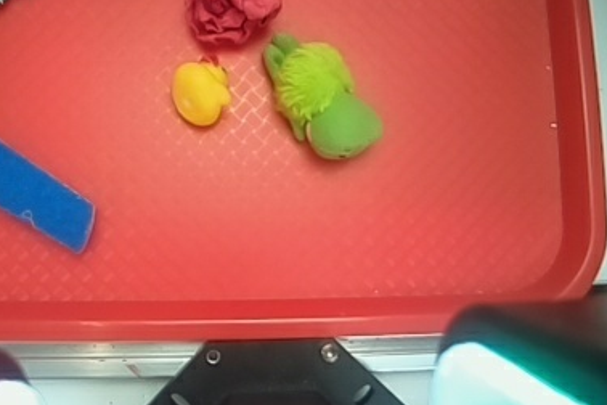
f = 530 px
Q1. If crop_x is updated from the smooth yellow rubber duck at [201, 92]'s center x to the fuzzy green plush turtle at [323, 98]'s center x, does the crop move toward the left or right?
Options: left | right
A1. right

Q2. Which side should I shove the bright-blue sponge block at [32, 193] from, right or left, so it slides out of the frame across the closer side edge?
Options: left | right
A2. right

Q3. To guide a person at the camera from the bright-blue sponge block at [32, 193] to the fuzzy green plush turtle at [323, 98], do I say go right or left?
Options: right | left
A3. right

